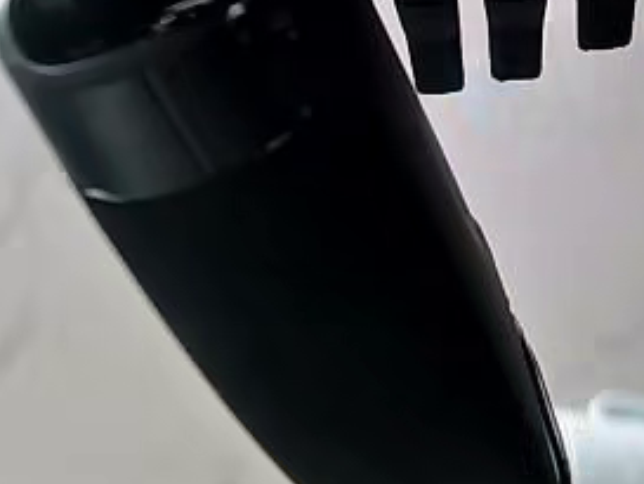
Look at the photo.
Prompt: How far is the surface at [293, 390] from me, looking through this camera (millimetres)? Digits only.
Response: 83

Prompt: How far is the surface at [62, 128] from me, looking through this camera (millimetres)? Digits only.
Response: 70

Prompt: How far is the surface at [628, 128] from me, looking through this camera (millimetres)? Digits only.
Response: 797

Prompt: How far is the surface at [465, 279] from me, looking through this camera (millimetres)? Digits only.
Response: 83

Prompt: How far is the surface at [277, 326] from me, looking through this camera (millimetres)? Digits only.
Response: 77

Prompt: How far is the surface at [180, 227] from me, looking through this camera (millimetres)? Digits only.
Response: 72

